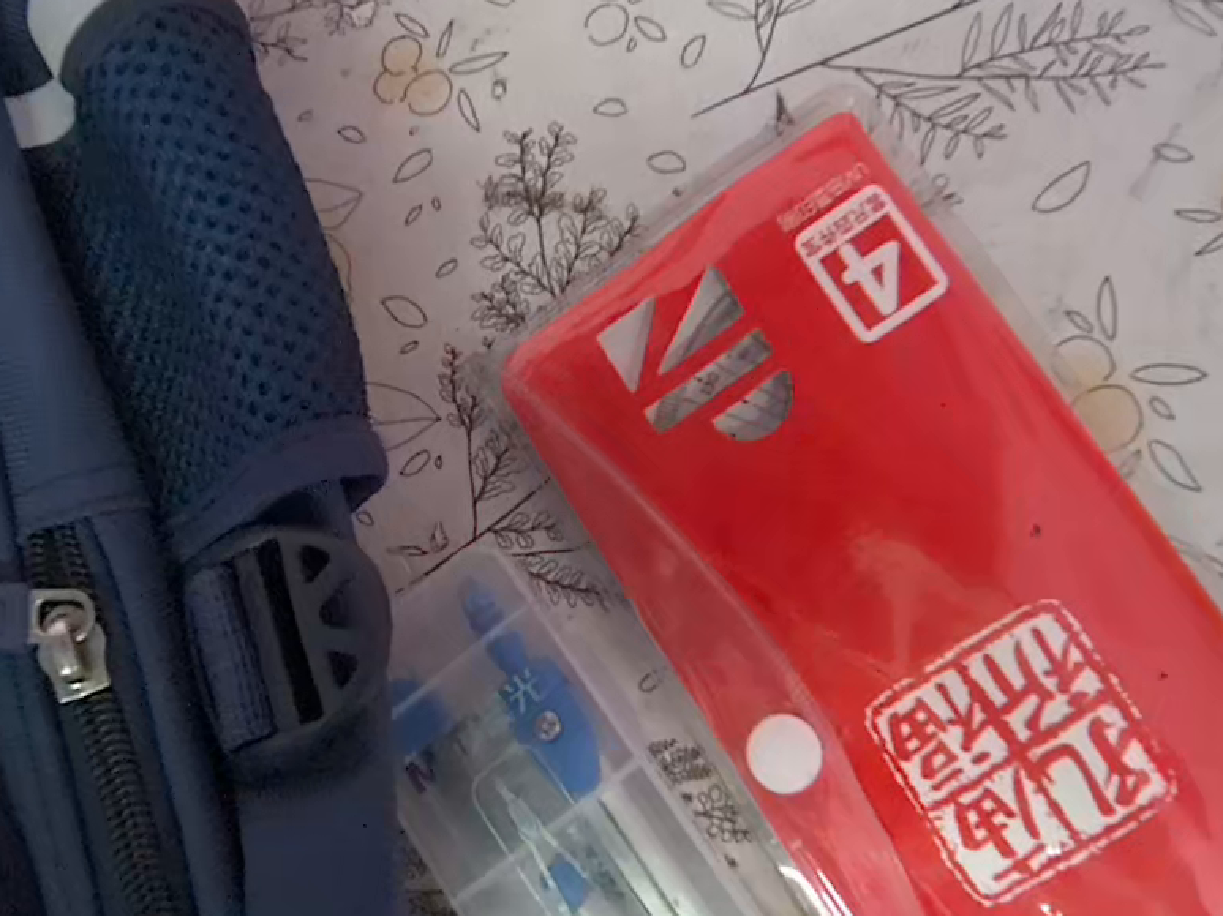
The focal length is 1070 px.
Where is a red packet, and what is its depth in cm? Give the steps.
Pixel: (972, 690)
Opposite edges: (772, 825), (1165, 537)
Span in pixels = √((1165 − 772)² + (825 − 537)²) = 487 px
True span ≈ 7.7 cm
Depth = focal length × true span ÷ span in pixels = 1070 × 7.7 ÷ 487 = 16.9 cm
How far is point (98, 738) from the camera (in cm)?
13.5
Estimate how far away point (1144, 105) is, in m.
0.186
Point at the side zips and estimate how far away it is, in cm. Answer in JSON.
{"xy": [63, 638], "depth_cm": 13.4}
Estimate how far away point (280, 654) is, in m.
0.141
